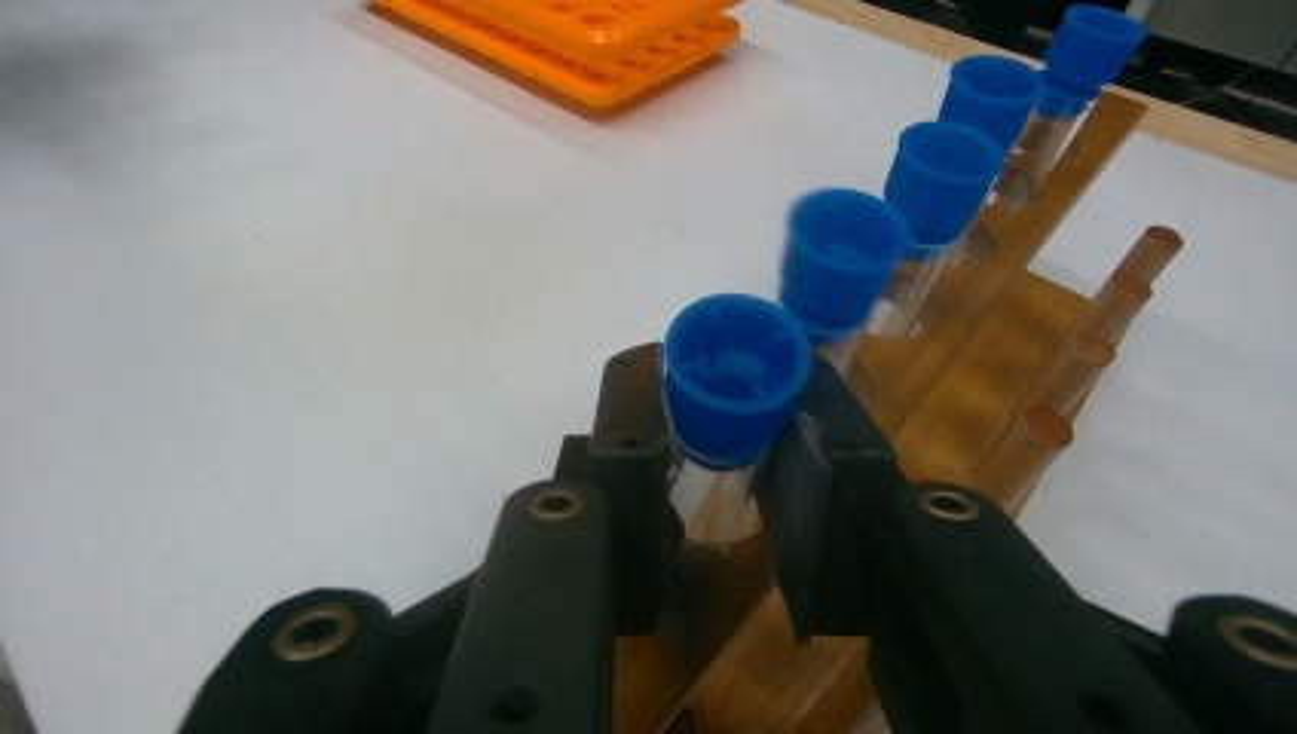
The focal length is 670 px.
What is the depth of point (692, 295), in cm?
26.4
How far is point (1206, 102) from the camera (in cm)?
161.7
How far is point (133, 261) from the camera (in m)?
0.270
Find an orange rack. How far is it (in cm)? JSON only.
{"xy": [601, 50], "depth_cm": 31.5}
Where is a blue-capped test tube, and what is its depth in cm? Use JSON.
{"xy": [735, 341], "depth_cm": 8.8}
